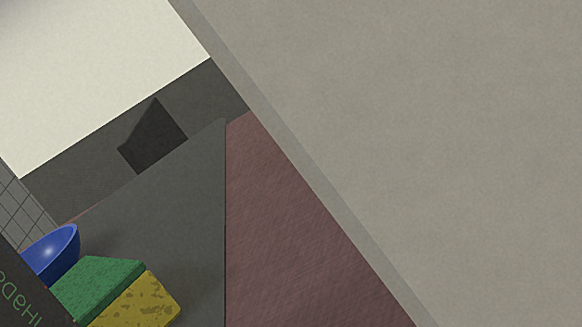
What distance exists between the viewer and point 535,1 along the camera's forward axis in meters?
0.319

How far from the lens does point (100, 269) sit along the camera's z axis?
2.447 ft

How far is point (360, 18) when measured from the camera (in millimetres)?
323

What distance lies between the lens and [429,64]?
0.326 m

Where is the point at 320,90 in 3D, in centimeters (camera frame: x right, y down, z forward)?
(0.7, -1.8, 33.0)

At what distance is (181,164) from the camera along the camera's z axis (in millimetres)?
983

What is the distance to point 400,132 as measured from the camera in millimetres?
333

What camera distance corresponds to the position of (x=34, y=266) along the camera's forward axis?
95.3 centimetres

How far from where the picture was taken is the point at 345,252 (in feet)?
2.138

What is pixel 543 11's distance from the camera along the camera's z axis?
320 millimetres
